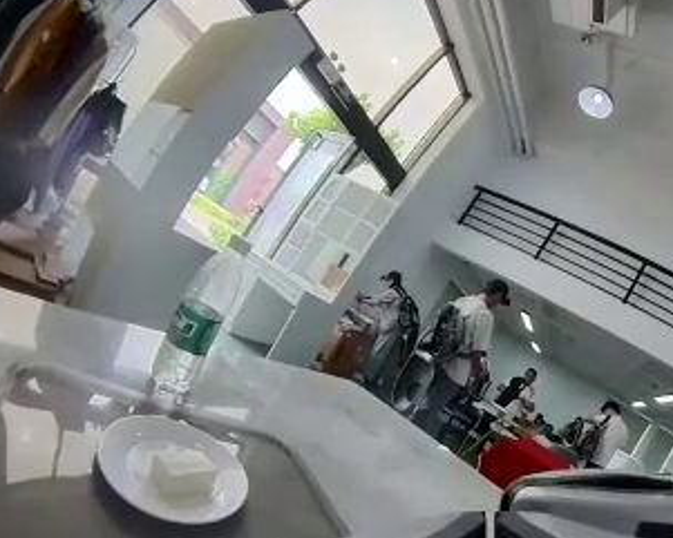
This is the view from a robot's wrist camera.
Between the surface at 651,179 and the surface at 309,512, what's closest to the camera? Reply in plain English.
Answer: The surface at 309,512 is the nearer one.
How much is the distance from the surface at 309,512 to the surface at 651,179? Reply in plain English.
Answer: They're about 6.29 meters apart.
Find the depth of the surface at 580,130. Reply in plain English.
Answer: Roughly 4.96 meters from the viewpoint.
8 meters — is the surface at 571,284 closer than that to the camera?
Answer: Yes
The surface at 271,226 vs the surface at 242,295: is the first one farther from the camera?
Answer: Yes
